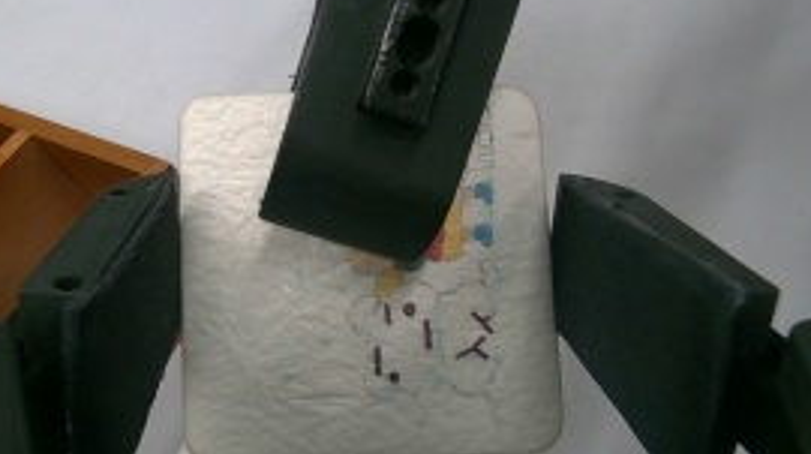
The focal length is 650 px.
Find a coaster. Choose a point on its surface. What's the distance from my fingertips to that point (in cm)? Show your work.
Where the fingertips would meet: pixel (383, 228), depth ≈ 11.2 cm
Coaster: pixel (364, 359), depth ≈ 9.1 cm
Ahead = object depth − fingertip depth = 9.1 − 11.2 = -2.1 cm
Right of the fingertips ≈ -0.4 cm
Down from the fingertips ≈ 1.8 cm
Total distance = √(ahead² + right² + down²) = √((-2.1)² + (-0.4)² + 1.8²) = 2.8 cm
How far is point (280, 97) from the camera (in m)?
0.096
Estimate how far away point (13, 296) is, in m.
0.222
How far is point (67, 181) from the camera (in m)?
0.228
